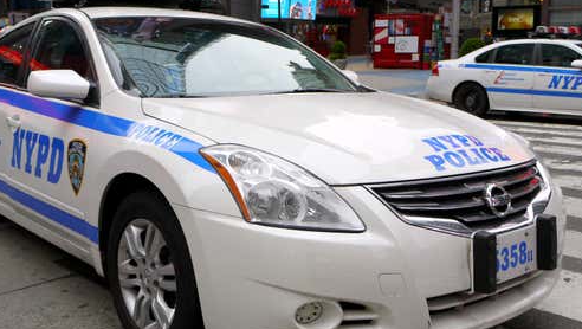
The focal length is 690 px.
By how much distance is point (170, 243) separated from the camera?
269cm

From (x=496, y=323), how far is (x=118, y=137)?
70.3 inches

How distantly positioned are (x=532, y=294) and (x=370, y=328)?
0.83 m

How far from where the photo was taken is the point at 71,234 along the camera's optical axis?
356 cm

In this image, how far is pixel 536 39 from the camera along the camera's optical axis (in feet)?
40.7

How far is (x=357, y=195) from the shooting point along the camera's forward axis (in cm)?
246

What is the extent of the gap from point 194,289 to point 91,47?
164 centimetres

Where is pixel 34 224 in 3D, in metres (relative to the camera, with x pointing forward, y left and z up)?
(3.99, 1.49, -0.35)

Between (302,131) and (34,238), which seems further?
(34,238)

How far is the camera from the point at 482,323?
260 centimetres

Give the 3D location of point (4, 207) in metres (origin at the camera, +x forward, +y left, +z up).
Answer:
(4.42, 1.85, -0.28)

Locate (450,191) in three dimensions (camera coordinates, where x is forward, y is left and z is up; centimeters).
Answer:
(260, -60, -10)

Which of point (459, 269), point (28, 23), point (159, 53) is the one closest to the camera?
point (459, 269)

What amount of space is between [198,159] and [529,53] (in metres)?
10.8

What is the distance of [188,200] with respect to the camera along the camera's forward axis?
2585mm

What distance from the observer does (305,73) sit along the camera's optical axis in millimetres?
4089

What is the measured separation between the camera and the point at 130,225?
2.99m

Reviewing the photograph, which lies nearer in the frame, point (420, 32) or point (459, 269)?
point (459, 269)

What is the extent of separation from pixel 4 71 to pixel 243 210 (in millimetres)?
2902

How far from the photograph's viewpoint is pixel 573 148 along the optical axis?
925 centimetres

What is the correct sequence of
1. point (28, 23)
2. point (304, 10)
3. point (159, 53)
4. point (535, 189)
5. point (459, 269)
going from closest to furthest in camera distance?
point (459, 269), point (535, 189), point (159, 53), point (28, 23), point (304, 10)

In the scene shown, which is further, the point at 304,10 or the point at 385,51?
the point at 304,10

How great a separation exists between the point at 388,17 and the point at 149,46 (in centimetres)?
2481
